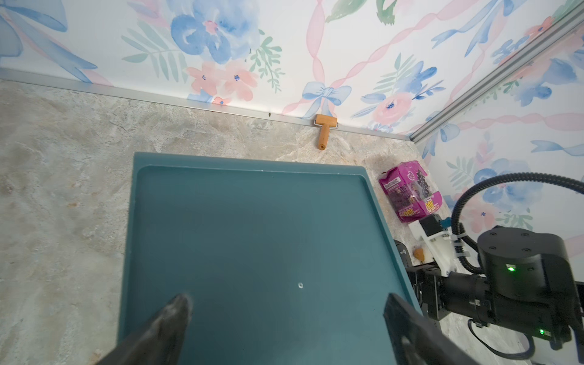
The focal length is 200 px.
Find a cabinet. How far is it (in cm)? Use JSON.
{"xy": [253, 221], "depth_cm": 14.3}
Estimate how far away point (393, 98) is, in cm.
62.7
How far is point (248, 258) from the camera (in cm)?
13.2
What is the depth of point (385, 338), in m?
0.15
